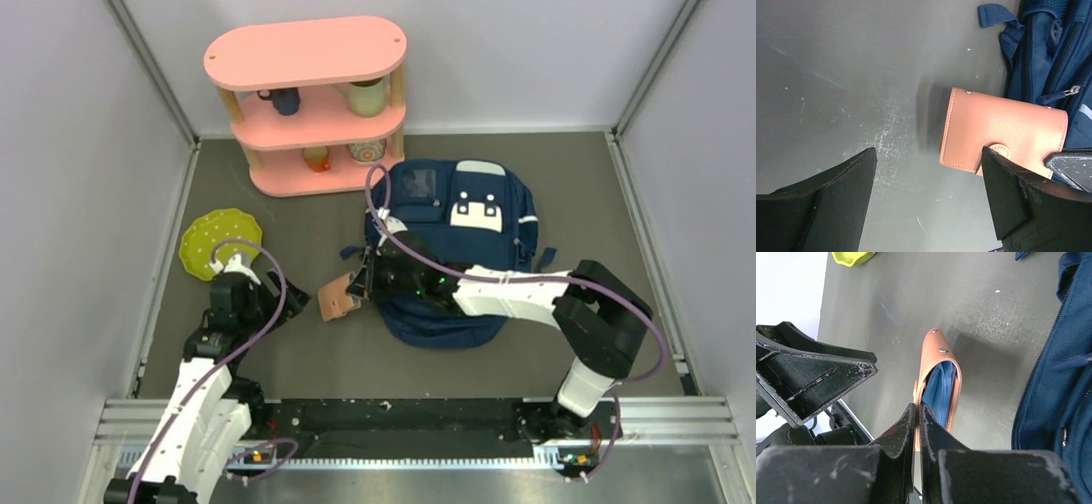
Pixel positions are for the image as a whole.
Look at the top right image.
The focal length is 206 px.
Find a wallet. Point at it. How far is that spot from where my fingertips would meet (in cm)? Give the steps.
Where the fingertips would meet: pixel (928, 152), depth ≈ 14.9 cm
Wallet: pixel (1002, 134), depth ≈ 18.4 cm
Ahead = object depth − fingertip depth = 18.4 − 14.9 = 3.5 cm
Right of the fingertips ≈ 6.8 cm
Down from the fingertips ≈ -1.2 cm
Distance = √(ahead² + right² + down²) = √(3.5² + 6.8² + (-1.2)²) = 7.7 cm
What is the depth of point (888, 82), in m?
0.19
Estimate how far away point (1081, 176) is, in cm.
17.3
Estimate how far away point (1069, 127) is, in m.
0.25
